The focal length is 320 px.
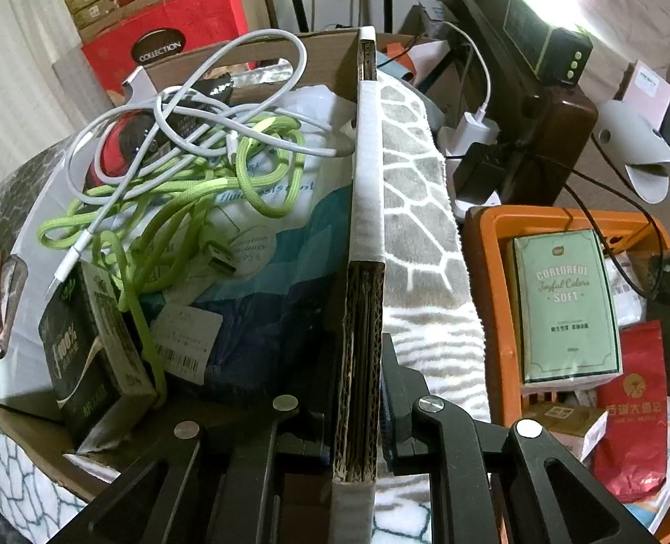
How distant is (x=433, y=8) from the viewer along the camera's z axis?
23.31 inches

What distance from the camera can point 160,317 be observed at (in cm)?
12.1

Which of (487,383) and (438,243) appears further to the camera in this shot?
(487,383)

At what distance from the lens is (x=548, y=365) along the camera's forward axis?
0.588ft

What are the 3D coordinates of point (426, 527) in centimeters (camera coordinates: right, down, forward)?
(3.4, 10.3, 9.4)

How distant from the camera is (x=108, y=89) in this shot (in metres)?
0.462

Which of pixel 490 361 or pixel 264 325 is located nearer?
pixel 264 325

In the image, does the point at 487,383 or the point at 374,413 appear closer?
the point at 374,413

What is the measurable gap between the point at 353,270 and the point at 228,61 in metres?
0.191

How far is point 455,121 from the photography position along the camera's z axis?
1.483 ft

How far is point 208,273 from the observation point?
127 mm

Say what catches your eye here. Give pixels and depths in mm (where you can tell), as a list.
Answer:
- orange basket (486, 236): 228 mm
- dark wooden cabinet (553, 132): 262 mm
- green cord (173, 205)

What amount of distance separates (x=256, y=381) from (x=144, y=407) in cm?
4.9

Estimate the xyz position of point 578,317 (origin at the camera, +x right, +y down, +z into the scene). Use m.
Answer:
(0.173, 0.035, 0.180)

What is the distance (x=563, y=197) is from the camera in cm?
34.4

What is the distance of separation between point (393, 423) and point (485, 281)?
176 mm

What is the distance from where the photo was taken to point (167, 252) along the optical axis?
13.0cm
